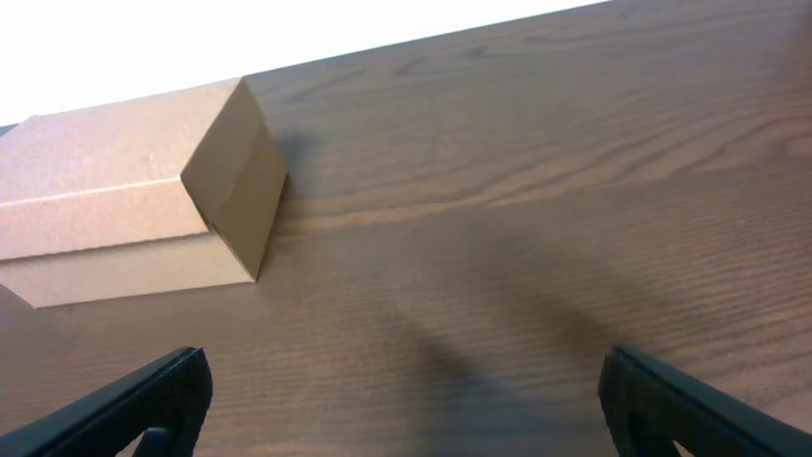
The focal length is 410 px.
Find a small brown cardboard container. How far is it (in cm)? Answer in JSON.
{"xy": [142, 178], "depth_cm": 24.0}
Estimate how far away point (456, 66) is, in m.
0.491
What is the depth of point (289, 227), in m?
0.345
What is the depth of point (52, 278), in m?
0.303
